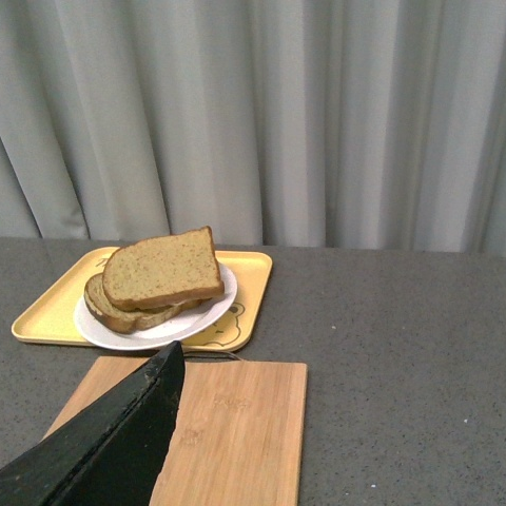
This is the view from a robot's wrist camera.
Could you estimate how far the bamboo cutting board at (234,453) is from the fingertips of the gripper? Roughly 31.8 centimeters
